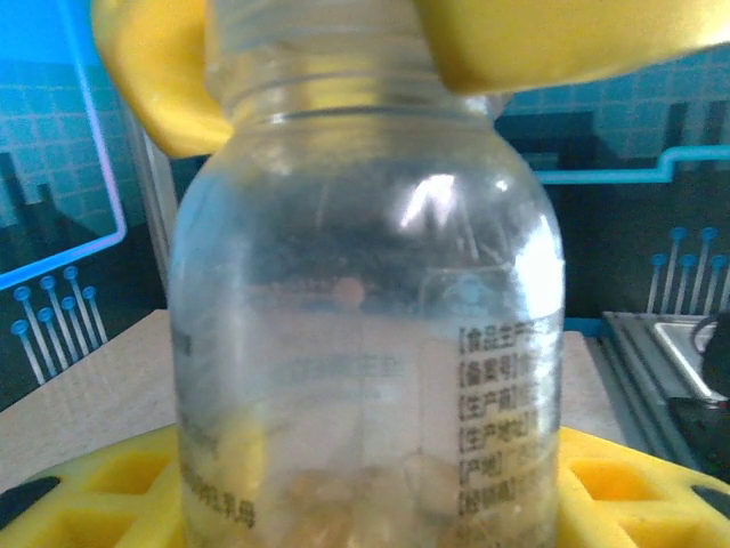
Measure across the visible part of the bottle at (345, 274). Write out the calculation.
Physical size ~ 5.0 cm
Opposite edges: (171, 274), (562, 274)
Apparent size = 562 - 171 = 391 px
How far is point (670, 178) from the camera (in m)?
0.58
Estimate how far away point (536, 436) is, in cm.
5.2
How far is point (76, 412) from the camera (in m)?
0.53
